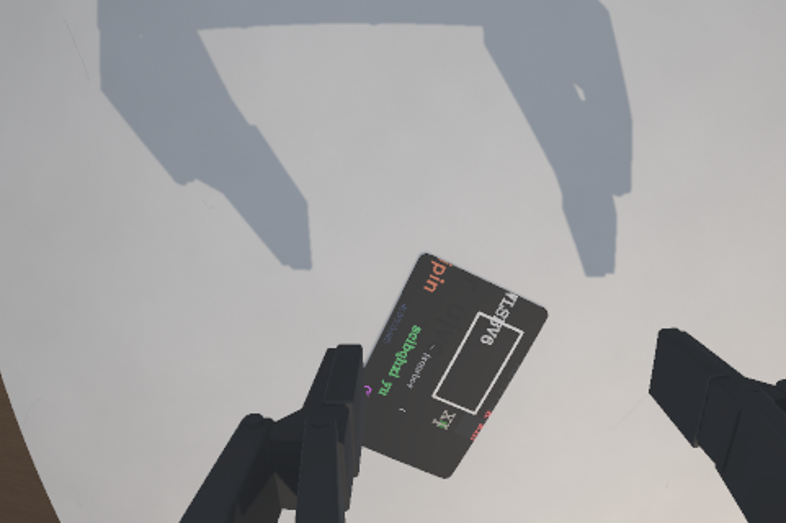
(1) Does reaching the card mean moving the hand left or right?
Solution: Left.
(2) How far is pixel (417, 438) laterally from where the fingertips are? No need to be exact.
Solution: 28 millimetres to the left.
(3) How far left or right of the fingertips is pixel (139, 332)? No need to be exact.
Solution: 146 millimetres to the left.
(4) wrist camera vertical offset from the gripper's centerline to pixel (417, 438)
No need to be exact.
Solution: 52 millimetres down.
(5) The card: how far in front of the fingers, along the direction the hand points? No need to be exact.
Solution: 43 millimetres.
